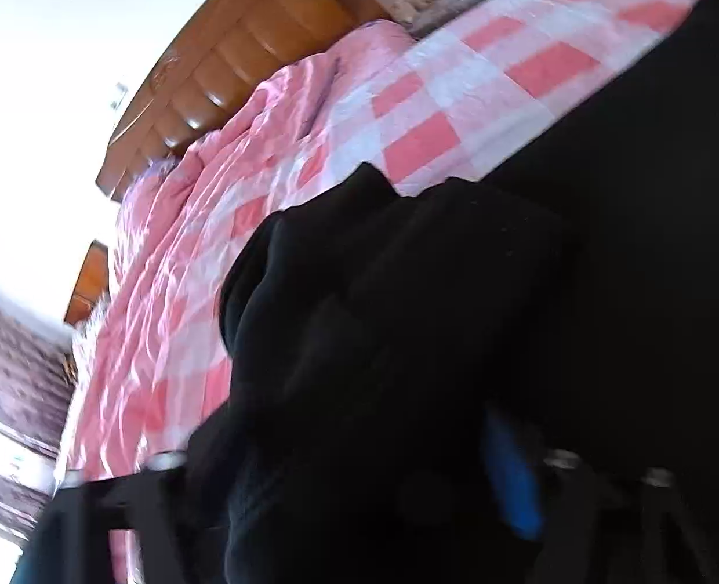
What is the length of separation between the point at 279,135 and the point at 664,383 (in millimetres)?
890

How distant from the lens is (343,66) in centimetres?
95.0

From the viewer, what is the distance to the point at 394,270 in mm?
107

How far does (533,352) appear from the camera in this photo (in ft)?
0.346

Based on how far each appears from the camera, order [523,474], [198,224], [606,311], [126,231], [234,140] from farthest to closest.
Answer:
[126,231], [234,140], [198,224], [606,311], [523,474]

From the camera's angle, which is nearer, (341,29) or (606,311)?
(606,311)

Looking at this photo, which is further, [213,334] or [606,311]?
[213,334]

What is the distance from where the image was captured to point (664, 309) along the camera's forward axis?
0.274ft

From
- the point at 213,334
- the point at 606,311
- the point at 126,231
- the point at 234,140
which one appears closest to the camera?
the point at 606,311

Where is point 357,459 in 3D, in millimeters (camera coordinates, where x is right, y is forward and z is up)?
(-1, 77, -39)

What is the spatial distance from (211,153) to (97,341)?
80.6 cm

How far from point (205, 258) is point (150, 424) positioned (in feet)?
0.695

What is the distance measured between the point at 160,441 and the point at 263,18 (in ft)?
5.150

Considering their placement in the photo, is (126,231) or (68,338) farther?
(68,338)

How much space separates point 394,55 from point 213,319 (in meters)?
0.770

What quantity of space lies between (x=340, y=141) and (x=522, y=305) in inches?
11.01

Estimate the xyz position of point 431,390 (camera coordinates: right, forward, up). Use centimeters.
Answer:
(1.8, 8.6, -2.5)

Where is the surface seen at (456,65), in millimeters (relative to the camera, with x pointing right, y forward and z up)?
(81, 254, 195)

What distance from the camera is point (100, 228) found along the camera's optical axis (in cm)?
209.8

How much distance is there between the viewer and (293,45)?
4.031ft

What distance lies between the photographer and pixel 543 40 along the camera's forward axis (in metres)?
0.192

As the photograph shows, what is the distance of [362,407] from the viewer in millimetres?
84

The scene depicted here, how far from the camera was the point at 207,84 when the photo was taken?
135.3 centimetres
